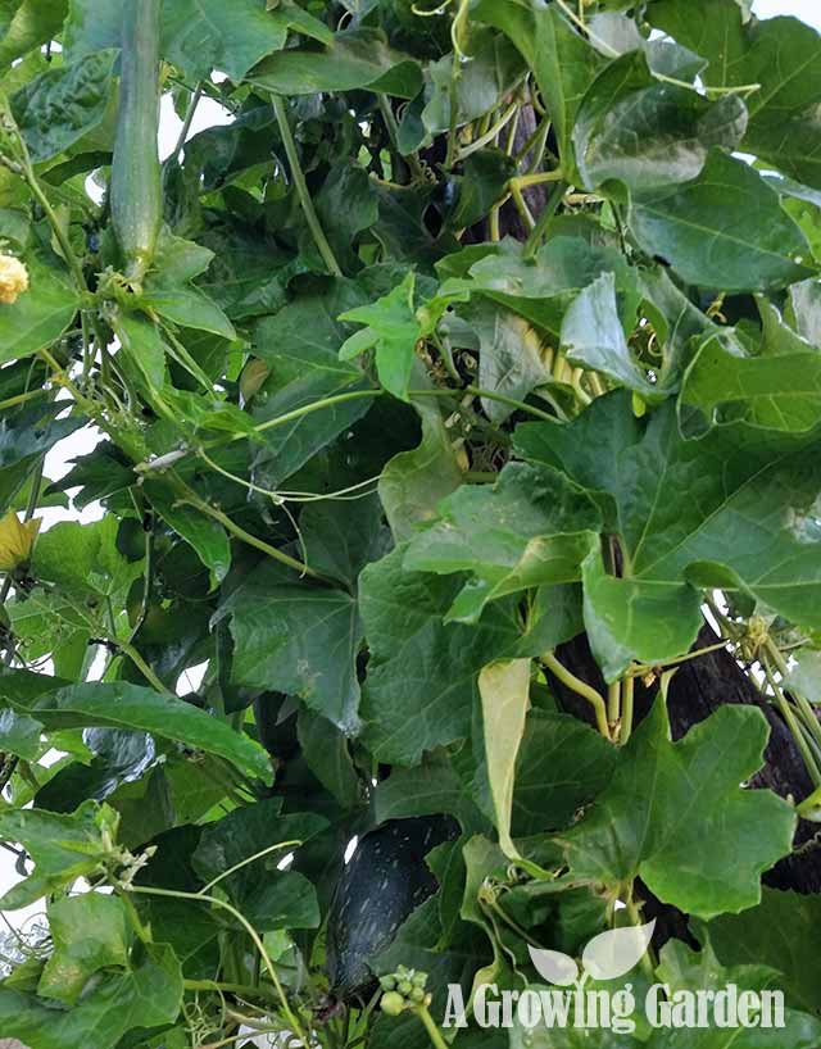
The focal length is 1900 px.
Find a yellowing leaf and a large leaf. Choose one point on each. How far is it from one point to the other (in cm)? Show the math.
Yellowing leaf: pixel (504, 736), depth ≈ 136.1 cm
Large leaf: pixel (688, 816), depth ≈ 134.6 cm
Gap in the image plane ≈ 14.0 cm
Depth gap = 136.1 - 134.6 = 1.5 cm
Straight-line distance = √(gap in the image plane² + depth gap²) = √(14.0² + 1.5²) = 14.1 cm
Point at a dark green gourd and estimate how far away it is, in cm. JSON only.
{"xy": [380, 897], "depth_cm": 164.2}
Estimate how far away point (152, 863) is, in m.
1.686
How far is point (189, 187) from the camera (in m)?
1.794
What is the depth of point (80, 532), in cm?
191.8
